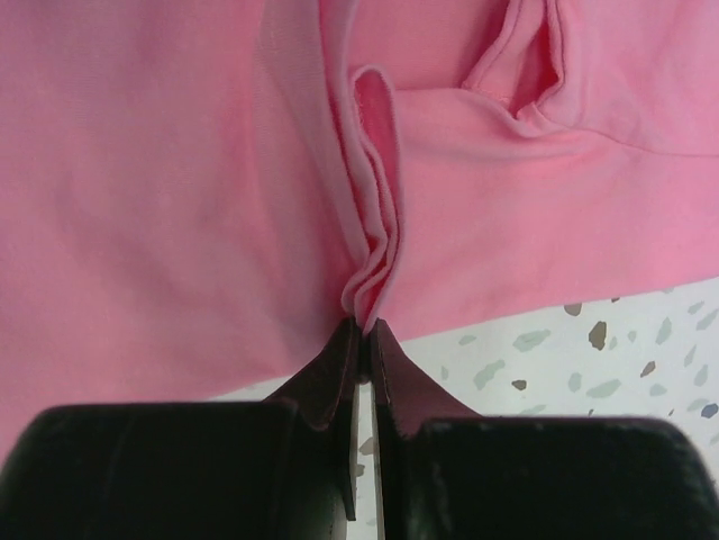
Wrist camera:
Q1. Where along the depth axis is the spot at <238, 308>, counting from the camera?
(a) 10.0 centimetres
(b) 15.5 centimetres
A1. b

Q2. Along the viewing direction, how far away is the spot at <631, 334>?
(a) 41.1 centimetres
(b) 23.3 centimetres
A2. b

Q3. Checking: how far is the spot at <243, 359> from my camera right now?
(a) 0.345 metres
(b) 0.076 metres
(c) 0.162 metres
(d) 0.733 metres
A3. c

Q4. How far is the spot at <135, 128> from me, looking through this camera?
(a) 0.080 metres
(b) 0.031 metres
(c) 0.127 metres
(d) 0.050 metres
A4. c

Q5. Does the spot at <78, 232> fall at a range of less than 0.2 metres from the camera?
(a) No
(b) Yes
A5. b

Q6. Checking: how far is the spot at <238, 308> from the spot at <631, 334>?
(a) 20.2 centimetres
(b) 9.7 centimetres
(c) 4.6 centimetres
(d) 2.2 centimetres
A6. a

